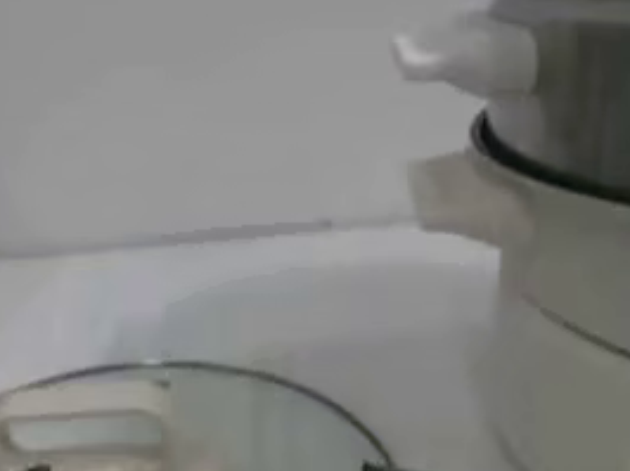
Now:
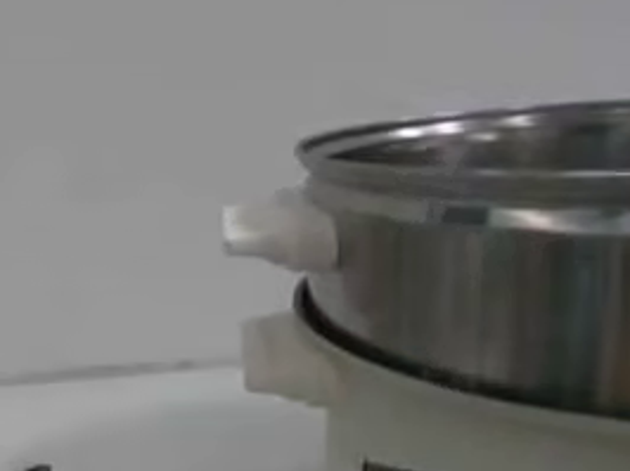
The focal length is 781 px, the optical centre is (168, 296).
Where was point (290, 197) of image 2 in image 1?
[478, 17]
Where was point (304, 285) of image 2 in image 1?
[483, 119]
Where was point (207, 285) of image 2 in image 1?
[349, 142]
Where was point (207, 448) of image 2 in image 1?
[352, 306]
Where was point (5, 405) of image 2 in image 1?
[145, 266]
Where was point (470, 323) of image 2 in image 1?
out of view
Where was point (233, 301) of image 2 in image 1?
[376, 160]
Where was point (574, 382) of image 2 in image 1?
out of view
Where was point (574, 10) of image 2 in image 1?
out of view
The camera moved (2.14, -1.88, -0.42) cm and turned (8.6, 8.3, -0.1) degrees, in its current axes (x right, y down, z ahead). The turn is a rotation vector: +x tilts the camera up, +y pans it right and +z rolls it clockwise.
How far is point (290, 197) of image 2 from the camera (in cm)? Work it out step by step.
Same point in image 1: (478, 17)
Lens distortion: small
Without the rotation = (478, 17) rotated by (-8.6, -8.3, 0.1) degrees = (344, 153)
Shift in x = 344 − 290 = 54 px
Pixels from centre = 344 − 168 = 176 px
Depth = (focal length × move right − pixels from centre × move ahead) ÷ shift = (781 × 2.14 − 176 × (-0.42)) ÷ 54 = (1671.34 − (-73.92)) ÷ 54 = 1745.26 ÷ 54 = 32.3 cm
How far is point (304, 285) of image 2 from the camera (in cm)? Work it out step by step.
Same point in image 1: (483, 119)
Lens distortion: small
Without the rotation = (483, 119) rotated by (-8.6, -8.3, 0.1) degrees = (353, 245)
Shift in x = 353 − 304 = 49 px
Pixels from centre = 353 − 168 = 185 px
Depth = (focal length × move right − pixels from centre × move ahead) ÷ shift = (781 × 2.14 − 185 × (-0.42)) ÷ 49 = (1671.34 − (-77.7)) ÷ 49 = 1749.04 ÷ 49 = 35.7 cm
